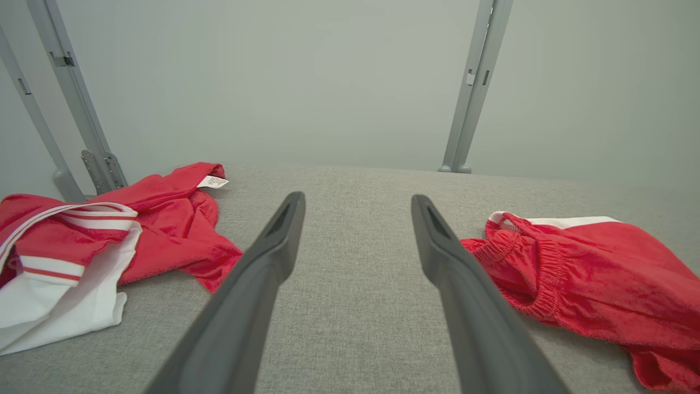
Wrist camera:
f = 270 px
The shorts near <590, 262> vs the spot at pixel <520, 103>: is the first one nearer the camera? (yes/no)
yes
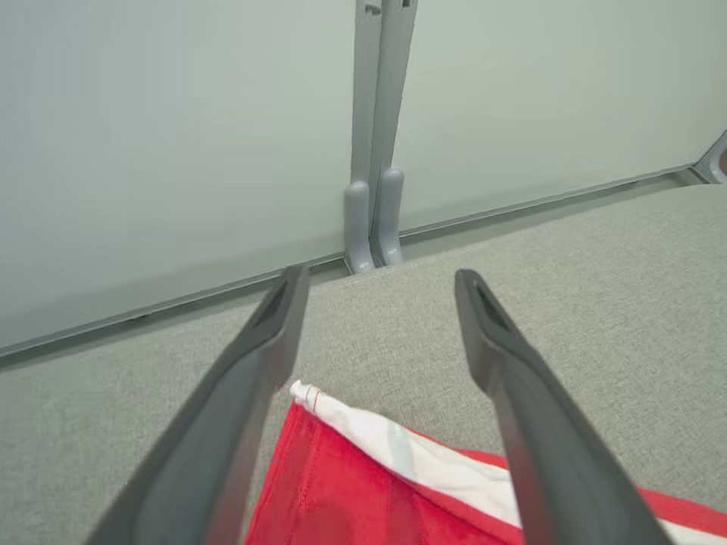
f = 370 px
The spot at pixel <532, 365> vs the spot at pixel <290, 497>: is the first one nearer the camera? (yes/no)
yes
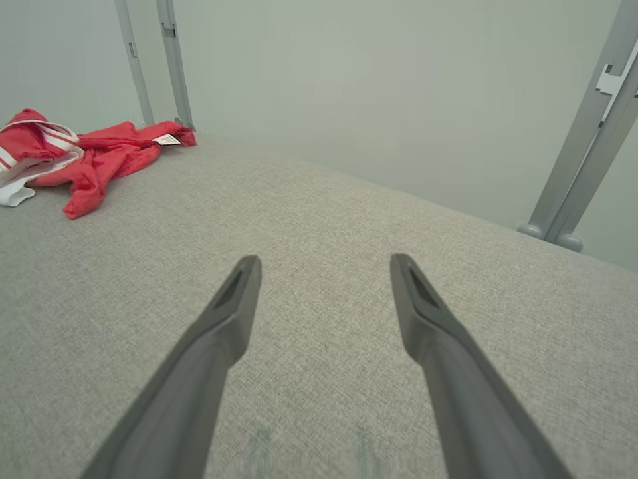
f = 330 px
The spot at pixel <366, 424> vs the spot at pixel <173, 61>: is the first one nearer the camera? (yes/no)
yes
